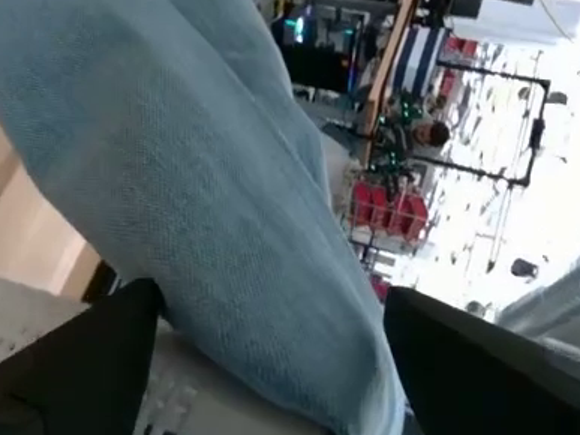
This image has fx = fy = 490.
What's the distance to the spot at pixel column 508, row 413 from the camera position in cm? 7.1 centimeters
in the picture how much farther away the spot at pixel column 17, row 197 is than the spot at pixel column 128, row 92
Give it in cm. 17.0 centimeters
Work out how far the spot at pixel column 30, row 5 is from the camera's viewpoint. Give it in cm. 12.7 centimeters
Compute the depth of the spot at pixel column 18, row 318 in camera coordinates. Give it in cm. 9.9 centimeters
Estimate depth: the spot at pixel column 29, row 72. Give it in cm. 12.6 centimeters
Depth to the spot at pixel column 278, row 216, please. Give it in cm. 11.2 centimeters
